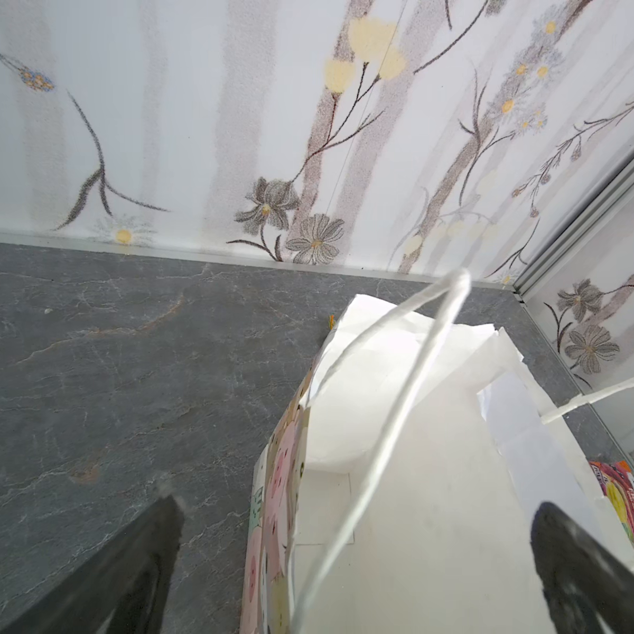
<question>Should the gripper go up or down in the onboard camera view so it's aimed squarely at the bag at pixel x=450, y=564? Format: JSON</question>
<answer>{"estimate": "down"}</answer>
<question>What's the distance to the bag at pixel x=450, y=564 from the camera position? Measure in inches. Format: JSON</question>
<answer>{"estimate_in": 10}</answer>
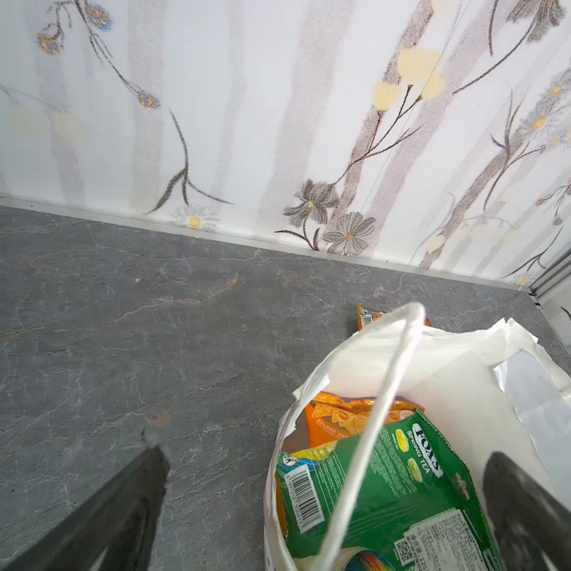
<question>Should the gripper go up or down in the onboard camera view so it's aimed squarely at the green snack at pixel x=417, y=526? Format: JSON</question>
<answer>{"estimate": "down"}</answer>
<question>What's the distance to the orange snack packet at pixel x=337, y=417 from the camera position? Measure in inches. Format: JSON</question>
<answer>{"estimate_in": 12}</answer>
